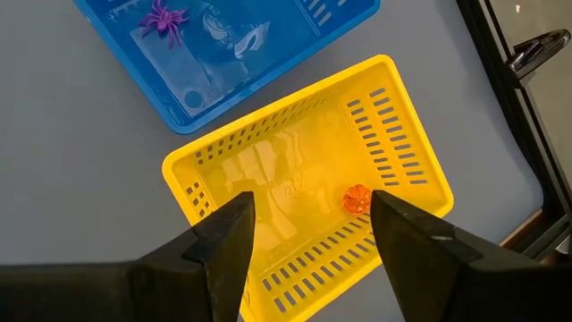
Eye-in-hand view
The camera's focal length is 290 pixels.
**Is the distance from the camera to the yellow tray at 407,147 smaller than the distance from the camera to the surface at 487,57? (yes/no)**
yes

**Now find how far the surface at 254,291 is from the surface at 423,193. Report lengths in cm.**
13.4 centimeters

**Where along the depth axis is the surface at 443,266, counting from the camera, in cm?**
6.5 centimeters

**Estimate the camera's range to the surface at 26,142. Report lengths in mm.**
172 millimeters

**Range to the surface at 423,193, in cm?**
20.7 centimeters

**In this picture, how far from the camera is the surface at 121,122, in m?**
0.188 meters

